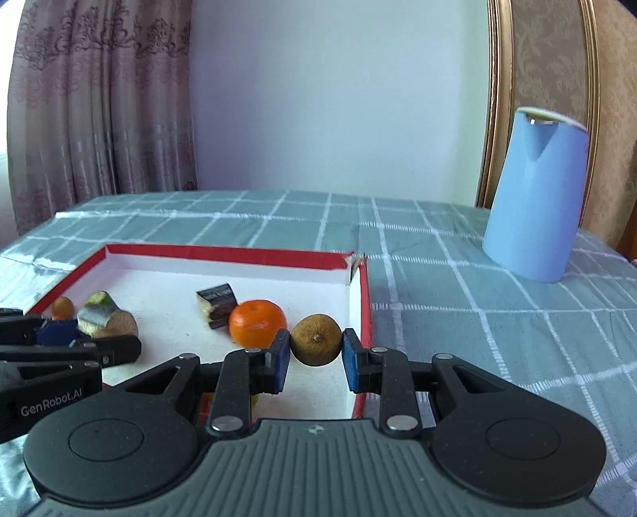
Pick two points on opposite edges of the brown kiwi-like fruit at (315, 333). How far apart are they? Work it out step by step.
Physical size ≈ 2.5 cm
Endpoints: (315, 314), (315, 366)
Apparent size = 366 - 314 = 52 px
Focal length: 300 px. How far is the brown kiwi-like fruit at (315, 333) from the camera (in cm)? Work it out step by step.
Depth = focal length * physical size / apparent size = 300 * 2.5 / 52 = 14.4 cm
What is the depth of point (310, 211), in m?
0.517
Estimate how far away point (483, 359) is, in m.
0.217
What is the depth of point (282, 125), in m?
1.080
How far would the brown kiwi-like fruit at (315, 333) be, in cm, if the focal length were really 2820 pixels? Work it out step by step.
Depth = focal length * physical size / apparent size = 2820 * 2.5 / 52 = 135.6 cm
